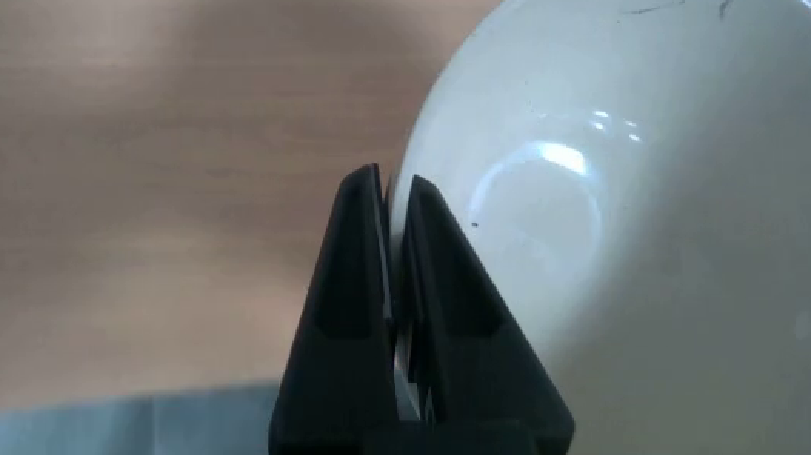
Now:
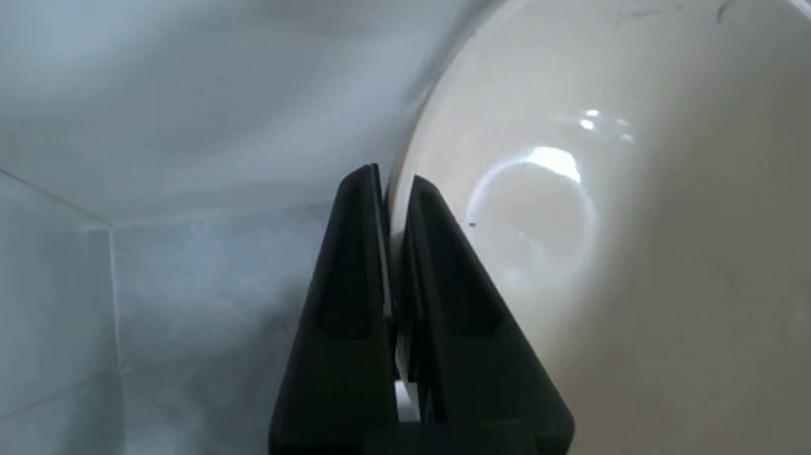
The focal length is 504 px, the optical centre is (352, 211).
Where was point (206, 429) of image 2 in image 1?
out of view
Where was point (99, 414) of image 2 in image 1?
out of view
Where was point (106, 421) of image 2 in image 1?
out of view
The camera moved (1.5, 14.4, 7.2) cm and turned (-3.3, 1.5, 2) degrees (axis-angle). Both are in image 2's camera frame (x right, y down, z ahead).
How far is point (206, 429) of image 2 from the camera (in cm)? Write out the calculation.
Match in image 1: out of view, so can't triangulate
Depth by eye ≈ 78.3 cm
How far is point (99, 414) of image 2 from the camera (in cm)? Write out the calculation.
Match in image 1: out of view, so can't triangulate
Depth by eye ≈ 72.1 cm
